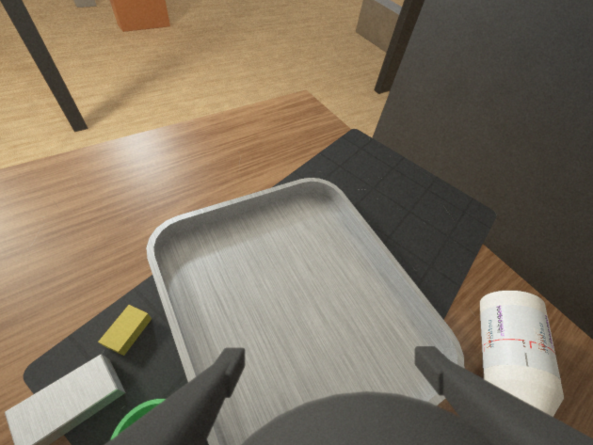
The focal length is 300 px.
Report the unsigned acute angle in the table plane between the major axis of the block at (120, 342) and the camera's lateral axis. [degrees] 67
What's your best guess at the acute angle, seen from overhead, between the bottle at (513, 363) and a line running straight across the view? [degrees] 72
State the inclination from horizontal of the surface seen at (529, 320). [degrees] 12
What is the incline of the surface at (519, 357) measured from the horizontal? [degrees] 36
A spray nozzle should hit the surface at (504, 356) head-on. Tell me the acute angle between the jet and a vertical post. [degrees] 59
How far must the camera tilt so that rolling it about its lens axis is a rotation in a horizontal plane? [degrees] 38
